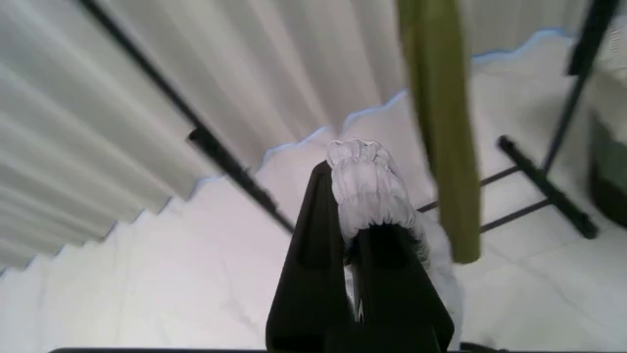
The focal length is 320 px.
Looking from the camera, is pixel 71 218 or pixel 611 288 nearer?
pixel 611 288

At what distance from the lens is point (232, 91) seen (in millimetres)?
1235

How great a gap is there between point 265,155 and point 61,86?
78.9 cm

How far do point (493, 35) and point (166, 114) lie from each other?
132.8cm

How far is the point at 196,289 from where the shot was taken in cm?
125.7

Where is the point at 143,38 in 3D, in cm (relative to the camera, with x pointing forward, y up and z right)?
(96.8, 43.0, -51.1)

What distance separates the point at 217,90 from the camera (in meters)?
1.21

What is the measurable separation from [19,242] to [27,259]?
0.20 meters

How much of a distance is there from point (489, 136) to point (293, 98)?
75.6 cm

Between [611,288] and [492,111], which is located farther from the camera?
[492,111]

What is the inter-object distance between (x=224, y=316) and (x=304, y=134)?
0.82m

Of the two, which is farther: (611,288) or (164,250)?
(164,250)

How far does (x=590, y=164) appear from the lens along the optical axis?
0.86 m

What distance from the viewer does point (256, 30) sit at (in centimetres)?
105.9

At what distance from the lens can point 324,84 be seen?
4.128ft

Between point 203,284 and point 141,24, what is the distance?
944mm

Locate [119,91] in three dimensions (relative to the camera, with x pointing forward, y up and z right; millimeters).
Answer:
(1111, 307, -672)

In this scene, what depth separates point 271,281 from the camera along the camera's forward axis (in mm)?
1151

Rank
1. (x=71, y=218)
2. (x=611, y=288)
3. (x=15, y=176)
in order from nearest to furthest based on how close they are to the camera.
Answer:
(x=611, y=288)
(x=15, y=176)
(x=71, y=218)

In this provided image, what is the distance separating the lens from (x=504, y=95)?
121.4 cm

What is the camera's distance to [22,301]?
1.58 m

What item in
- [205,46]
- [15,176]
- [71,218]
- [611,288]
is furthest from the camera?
[71,218]

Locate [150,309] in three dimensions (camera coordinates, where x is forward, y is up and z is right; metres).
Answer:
(1.288, -0.532, -0.650)
